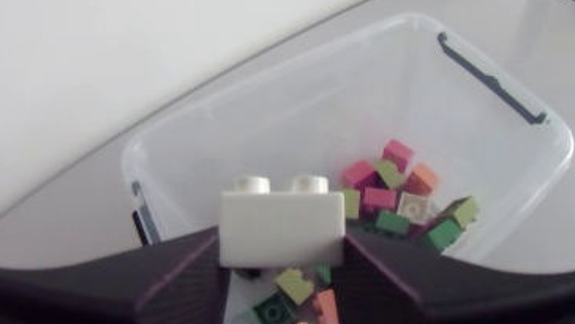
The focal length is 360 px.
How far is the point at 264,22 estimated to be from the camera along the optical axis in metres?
0.532

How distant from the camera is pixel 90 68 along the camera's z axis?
0.395m

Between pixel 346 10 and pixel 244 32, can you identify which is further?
pixel 346 10

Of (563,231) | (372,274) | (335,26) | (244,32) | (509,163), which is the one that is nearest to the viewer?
(372,274)

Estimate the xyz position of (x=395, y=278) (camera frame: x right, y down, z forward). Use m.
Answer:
(0.019, 0.021, 0.059)

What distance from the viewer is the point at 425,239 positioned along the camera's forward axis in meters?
0.299

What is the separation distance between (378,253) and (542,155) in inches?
9.49

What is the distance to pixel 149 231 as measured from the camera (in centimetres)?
20.5

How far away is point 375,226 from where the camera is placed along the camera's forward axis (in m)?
0.335

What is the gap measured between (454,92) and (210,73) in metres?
0.365

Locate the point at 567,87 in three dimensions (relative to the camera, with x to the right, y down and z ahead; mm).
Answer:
(476, -115, 460)

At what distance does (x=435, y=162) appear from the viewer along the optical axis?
0.408m

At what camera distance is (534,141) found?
0.781 ft

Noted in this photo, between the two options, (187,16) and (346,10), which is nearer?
(187,16)

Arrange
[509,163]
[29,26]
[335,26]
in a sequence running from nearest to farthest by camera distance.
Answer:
1. [509,163]
2. [29,26]
3. [335,26]

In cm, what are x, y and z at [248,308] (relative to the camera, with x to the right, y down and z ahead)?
(-3.7, 14.5, 33.1)

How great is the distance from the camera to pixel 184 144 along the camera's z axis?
0.808 ft

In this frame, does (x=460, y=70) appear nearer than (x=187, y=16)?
Yes

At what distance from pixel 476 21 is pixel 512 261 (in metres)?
0.463

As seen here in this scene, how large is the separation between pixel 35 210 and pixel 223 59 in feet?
1.199

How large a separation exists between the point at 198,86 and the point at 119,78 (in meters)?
0.132

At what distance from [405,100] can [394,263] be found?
0.312m

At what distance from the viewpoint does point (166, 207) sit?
24.8cm
